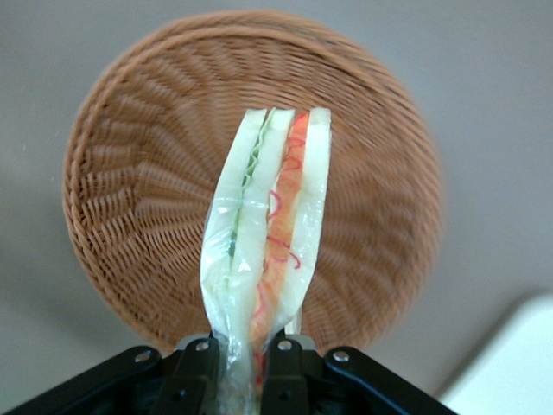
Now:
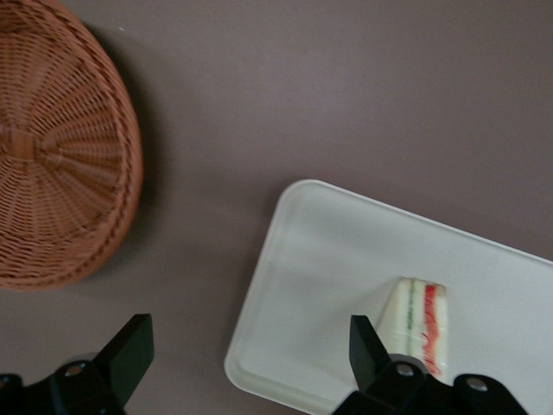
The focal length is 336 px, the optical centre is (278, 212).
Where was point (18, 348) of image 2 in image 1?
hidden
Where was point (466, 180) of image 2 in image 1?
out of view
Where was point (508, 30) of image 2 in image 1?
out of view
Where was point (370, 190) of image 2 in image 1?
out of view
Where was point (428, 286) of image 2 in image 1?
out of view
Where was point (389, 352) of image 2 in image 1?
on the gripper
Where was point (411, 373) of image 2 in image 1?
on the gripper
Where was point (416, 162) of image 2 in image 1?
out of view
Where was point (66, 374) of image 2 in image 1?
on the gripper
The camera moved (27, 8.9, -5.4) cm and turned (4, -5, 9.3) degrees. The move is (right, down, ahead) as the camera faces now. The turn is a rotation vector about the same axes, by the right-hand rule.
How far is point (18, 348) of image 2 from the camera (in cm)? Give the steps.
Match in image 1: hidden, so can't triangulate
Depth by eye ≈ 43.4 cm
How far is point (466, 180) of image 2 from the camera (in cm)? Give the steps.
Match in image 1: out of view, so can't triangulate
Depth by eye ≈ 32.9 cm
